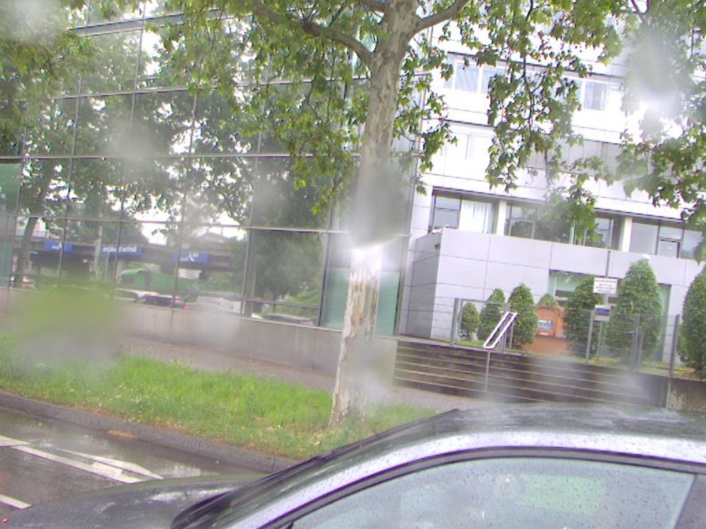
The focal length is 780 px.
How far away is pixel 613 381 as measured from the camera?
18.0 m

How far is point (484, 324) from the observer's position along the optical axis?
32.9 metres

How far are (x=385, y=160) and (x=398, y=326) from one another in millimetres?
9897

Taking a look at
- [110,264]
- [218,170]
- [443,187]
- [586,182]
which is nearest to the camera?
[586,182]

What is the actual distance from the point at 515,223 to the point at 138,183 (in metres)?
27.0

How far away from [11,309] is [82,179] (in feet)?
26.5

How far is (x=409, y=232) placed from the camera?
19.7m

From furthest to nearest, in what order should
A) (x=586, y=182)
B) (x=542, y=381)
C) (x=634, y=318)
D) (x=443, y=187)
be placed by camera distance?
1. (x=443, y=187)
2. (x=634, y=318)
3. (x=542, y=381)
4. (x=586, y=182)

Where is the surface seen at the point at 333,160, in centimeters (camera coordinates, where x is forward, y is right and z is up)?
(1251, -33, 157)

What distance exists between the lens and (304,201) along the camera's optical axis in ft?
105

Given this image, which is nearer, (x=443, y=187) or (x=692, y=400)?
(x=692, y=400)

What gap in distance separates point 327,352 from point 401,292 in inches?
99.8

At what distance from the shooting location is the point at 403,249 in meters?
19.4

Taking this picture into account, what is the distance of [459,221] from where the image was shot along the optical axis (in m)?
45.8

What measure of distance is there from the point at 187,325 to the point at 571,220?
13.4 meters

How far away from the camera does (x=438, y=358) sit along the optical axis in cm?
2002

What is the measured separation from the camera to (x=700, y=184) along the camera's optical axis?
9.80 meters

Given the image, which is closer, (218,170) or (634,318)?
(634,318)

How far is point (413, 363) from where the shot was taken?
19.7 metres

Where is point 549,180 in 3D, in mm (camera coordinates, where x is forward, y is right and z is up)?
(12573, 3073, 1251)

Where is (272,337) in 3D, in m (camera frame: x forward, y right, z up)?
(21.12, -2.22, -1.94)

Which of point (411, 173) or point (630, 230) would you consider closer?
point (411, 173)

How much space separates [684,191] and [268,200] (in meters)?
21.8
